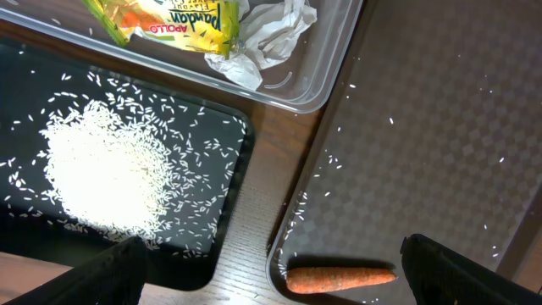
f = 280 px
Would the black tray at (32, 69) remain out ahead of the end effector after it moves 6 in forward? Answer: Yes
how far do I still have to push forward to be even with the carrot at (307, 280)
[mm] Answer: 143 mm
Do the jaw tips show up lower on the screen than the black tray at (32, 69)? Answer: Yes
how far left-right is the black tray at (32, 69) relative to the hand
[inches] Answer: 9 in to the left
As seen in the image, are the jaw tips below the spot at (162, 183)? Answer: Yes
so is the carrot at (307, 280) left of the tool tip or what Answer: No
